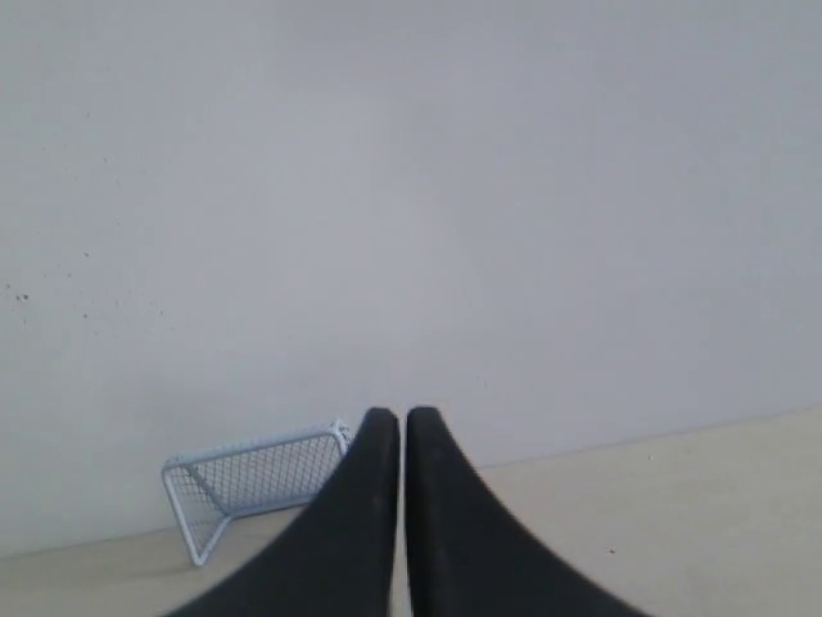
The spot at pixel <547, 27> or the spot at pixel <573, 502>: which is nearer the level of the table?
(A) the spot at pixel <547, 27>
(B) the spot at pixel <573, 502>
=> (B)
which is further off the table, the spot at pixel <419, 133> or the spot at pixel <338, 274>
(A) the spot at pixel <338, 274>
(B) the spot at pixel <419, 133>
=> (B)
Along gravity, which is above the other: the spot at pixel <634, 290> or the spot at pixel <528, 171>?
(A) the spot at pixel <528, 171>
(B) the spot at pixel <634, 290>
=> (A)
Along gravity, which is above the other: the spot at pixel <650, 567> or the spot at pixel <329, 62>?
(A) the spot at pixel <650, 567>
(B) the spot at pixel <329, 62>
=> (B)
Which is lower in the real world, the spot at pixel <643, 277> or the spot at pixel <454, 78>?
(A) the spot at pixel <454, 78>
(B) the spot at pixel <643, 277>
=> (B)
